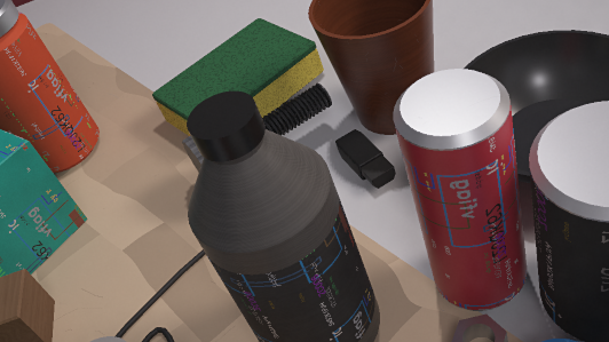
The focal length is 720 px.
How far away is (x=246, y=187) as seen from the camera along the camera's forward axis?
0.31 m

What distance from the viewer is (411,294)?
1.354ft

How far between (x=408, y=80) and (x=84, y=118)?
0.26 m

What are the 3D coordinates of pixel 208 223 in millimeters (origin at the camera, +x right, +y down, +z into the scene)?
(-41, 23, 322)

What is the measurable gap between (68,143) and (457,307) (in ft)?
1.07

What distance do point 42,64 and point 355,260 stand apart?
296 mm

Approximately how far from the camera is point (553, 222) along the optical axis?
0.31 meters

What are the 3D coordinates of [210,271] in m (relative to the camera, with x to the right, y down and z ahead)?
(-0.059, 0.064, 0.468)

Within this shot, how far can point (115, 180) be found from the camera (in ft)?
1.83

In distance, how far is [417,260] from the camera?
0.43 m

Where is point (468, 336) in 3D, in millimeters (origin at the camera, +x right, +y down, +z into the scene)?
(87, 88, 378)

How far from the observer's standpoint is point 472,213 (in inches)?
13.01

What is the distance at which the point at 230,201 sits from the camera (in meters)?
0.31

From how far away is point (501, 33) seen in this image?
1.839 ft

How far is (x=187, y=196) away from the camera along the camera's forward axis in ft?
1.72
